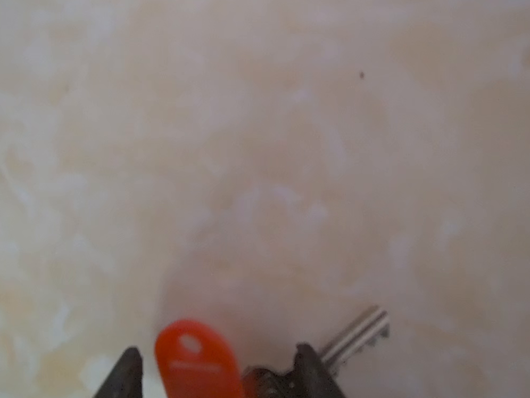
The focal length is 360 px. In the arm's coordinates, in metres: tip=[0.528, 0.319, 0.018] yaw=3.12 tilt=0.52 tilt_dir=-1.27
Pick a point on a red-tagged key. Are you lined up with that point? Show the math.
Red-tagged key: pixel (203, 395)
Spot straight below the gripper: (212, 364)
Offset right in the picture ≈ -0.002 m
Offset up in the picture ≈ -0.008 m
Picture right, in the arm's axes = (cos(yaw), sin(yaw)) = (cos(3.12), sin(3.12)) = (-1.000, 0.022)
Picture up, in the arm's axes = (-sin(yaw), cos(yaw)) = (-0.022, -1.000)
Move = offset right × picture right + offset up × picture up = -0.002 × (-1.000, 0.022) + (-0.008) × (-0.022, -1.000) = (0.002, 0.008) m
Goal = tip + move = (0.528, 0.319) + (0.002, 0.008) = (0.530, 0.327) m
Distance to move = √(0.002² + 0.008²) = 0.008 m
Lined up (within 0.02 m)? 0.008 < 0.02, so yes
